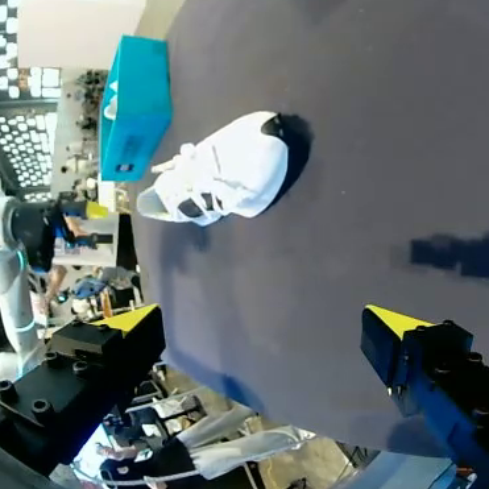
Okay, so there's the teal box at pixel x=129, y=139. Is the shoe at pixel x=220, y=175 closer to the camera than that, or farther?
closer
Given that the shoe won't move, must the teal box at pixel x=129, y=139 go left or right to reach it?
right
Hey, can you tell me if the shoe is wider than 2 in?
yes
